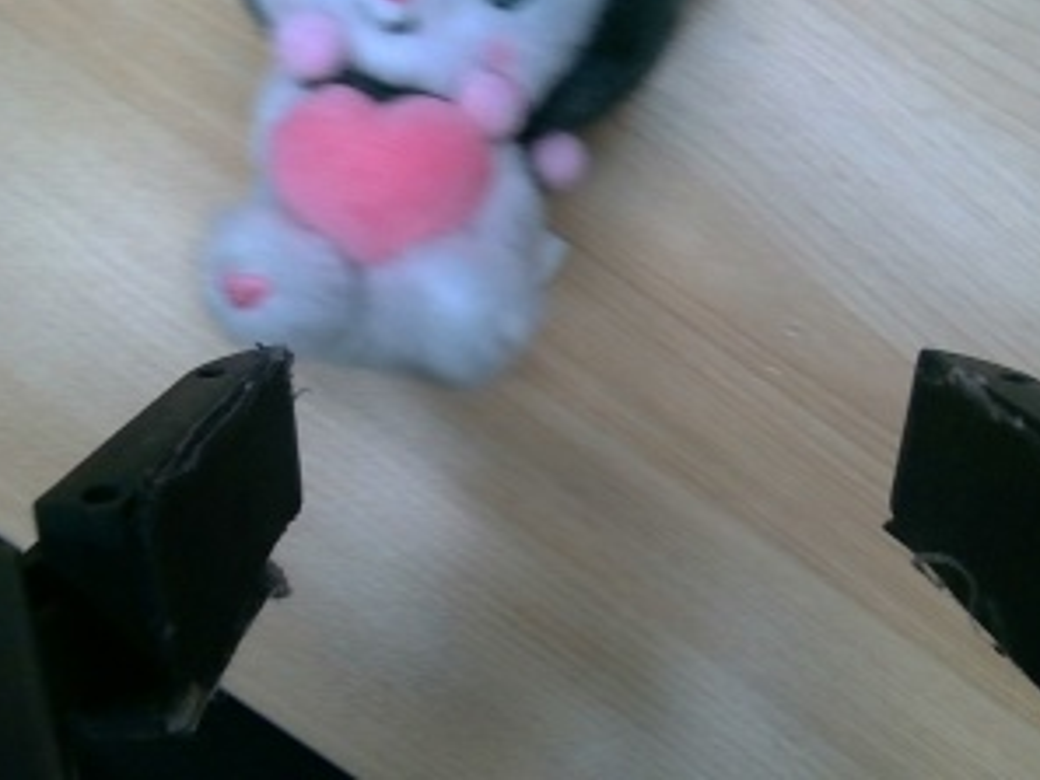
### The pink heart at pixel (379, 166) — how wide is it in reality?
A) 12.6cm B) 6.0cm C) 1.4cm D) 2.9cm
D)

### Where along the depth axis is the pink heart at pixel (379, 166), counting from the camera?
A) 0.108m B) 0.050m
A)

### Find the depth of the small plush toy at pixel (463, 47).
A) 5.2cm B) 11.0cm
B)

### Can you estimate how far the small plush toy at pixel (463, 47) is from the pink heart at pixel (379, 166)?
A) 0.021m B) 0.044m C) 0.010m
A)

